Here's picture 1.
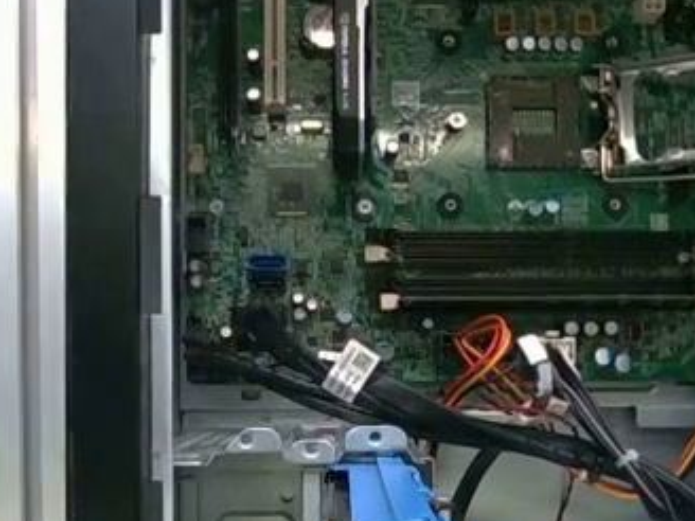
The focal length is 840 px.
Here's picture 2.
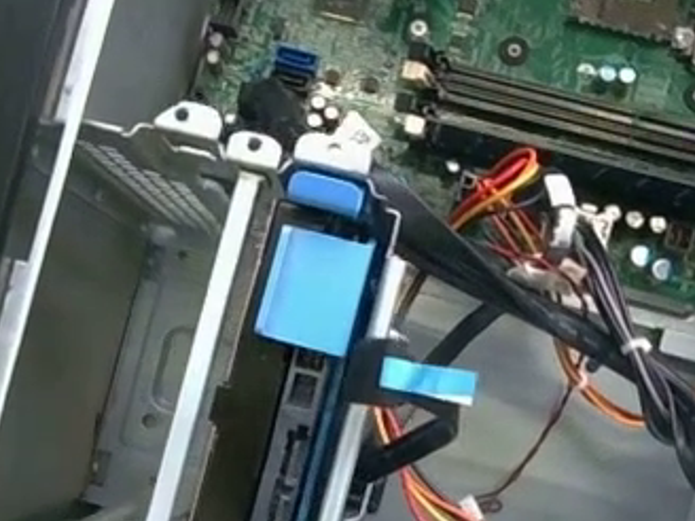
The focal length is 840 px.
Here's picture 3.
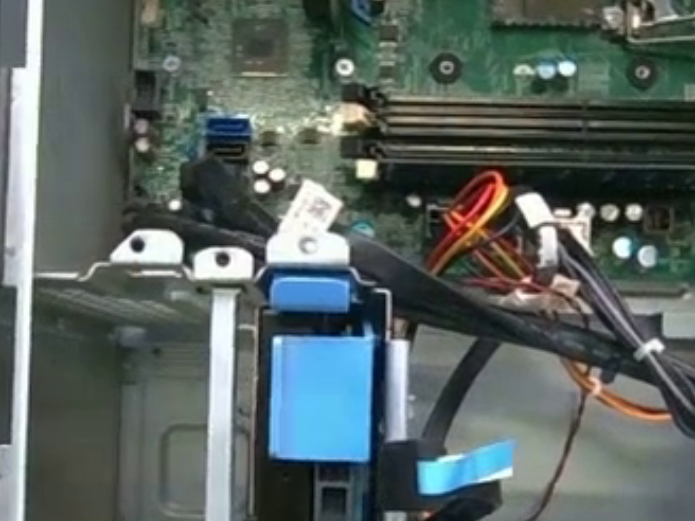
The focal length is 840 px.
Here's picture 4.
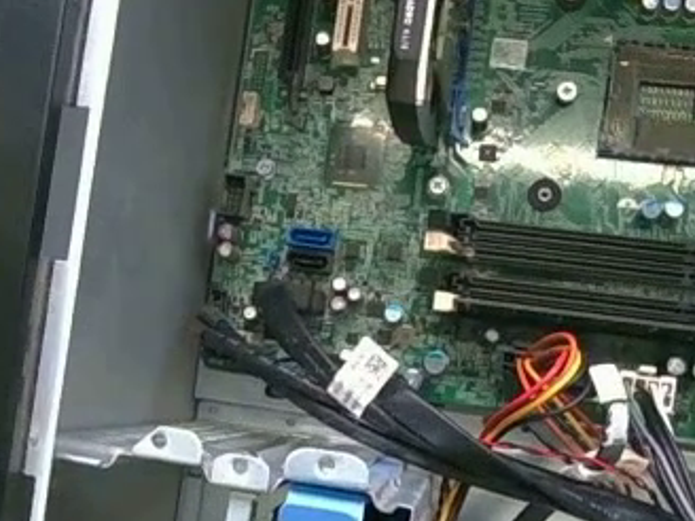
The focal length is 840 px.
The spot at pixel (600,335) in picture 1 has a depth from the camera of 37.6 cm.
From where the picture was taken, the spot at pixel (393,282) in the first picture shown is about 36.5 cm away.
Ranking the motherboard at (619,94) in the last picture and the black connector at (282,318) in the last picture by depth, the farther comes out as the motherboard.
